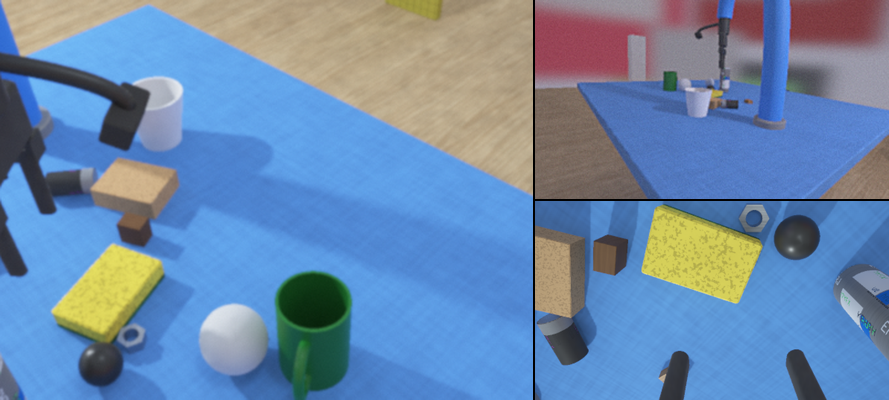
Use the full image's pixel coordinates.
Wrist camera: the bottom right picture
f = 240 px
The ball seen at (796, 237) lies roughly 12.0 centimeters from the fingertips.
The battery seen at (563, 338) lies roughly 23.3 centimeters from the fingertips.
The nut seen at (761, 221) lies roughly 13.9 centimeters from the fingertips.
